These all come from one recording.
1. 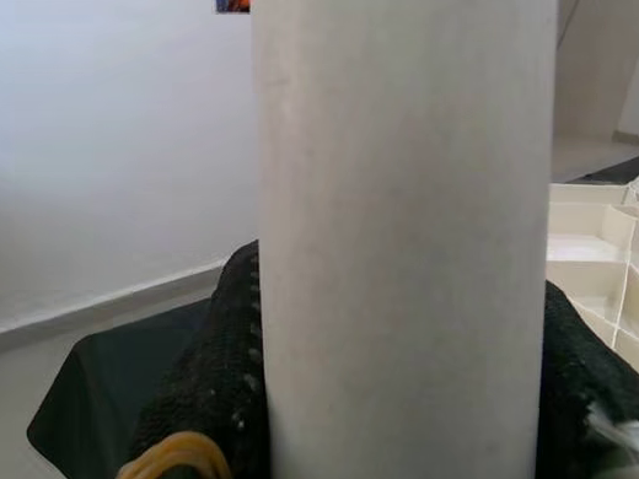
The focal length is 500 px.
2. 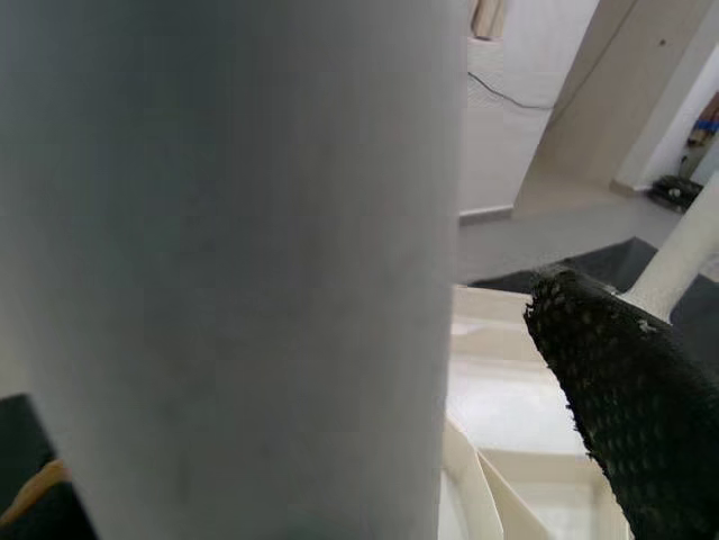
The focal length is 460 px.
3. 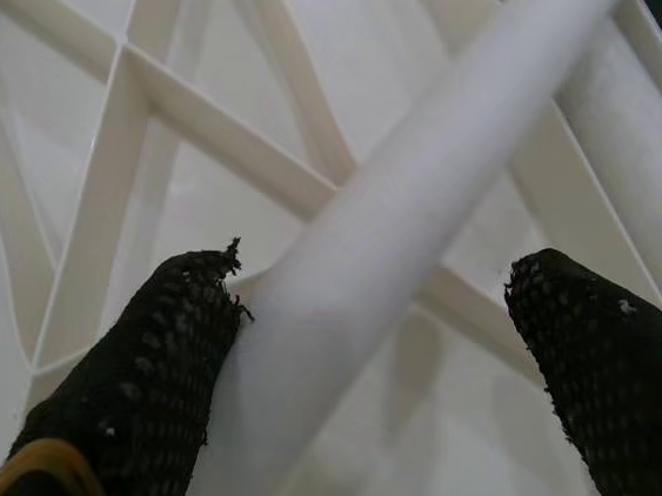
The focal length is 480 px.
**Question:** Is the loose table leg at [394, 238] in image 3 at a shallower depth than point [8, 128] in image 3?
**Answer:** Yes

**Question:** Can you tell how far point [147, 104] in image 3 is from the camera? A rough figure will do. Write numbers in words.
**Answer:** Sixteen centimetres

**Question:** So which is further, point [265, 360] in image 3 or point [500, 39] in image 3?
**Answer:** Point [500, 39] in image 3

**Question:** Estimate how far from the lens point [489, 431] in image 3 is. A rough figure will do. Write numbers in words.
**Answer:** Sixteen centimetres

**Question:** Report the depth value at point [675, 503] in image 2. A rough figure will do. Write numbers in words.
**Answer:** Six centimetres

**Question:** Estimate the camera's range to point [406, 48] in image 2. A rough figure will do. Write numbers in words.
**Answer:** Four centimetres

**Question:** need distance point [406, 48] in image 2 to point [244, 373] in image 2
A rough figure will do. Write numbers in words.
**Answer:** Four centimetres

